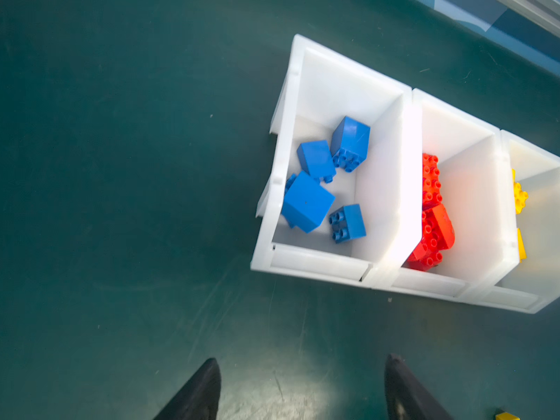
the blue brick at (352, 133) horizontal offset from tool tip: Right 2 in
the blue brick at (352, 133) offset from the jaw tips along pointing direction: 8 in
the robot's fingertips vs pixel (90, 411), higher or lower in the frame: Higher
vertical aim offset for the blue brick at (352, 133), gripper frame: Up 2 in
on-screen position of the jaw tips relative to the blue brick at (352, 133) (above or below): Below
